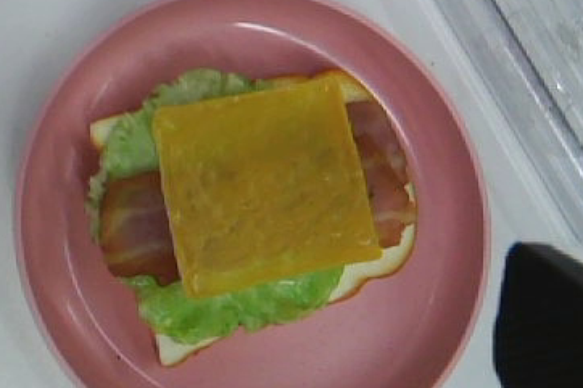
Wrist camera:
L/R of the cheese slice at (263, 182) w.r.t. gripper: Right
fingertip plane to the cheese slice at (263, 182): 20.0 cm
